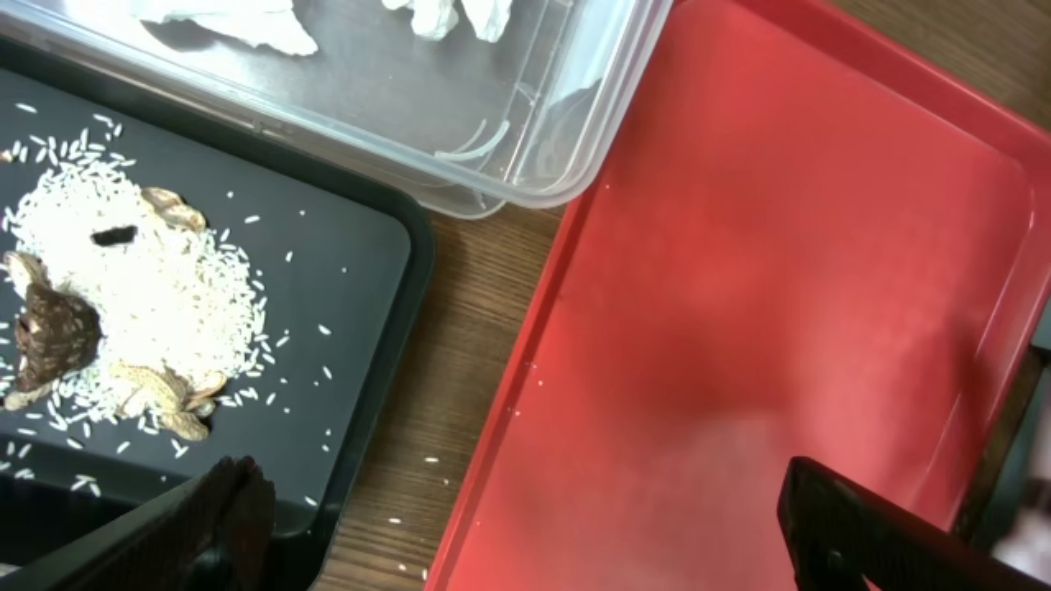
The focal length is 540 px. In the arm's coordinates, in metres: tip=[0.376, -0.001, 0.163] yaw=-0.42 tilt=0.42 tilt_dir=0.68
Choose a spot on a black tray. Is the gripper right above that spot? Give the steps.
Black tray: at (363, 230)
Spot straight below the gripper: (455, 335)
Error right in the image ≈ -0.043 m
Error up in the image ≈ 0.051 m
Image right, in the arm's axes = (cos(yaw), sin(yaw)) = (cos(-0.42), sin(-0.42)) = (0.913, -0.408)
Image up, in the arm's axes = (-sin(yaw), cos(yaw)) = (0.408, 0.913)
Move = error right × image right + error up × image up = -0.043 × (0.913, -0.408) + 0.051 × (0.408, 0.913) = (-0.018, 0.064) m
Goal = tip + move = (0.376, -0.001) + (-0.018, 0.064) = (0.358, 0.063) m
Length of the move = √((-0.018)² + 0.064²) = 0.066 m
Lined up (within 0.02 m)? 0.066 ≥ 0.02, so no
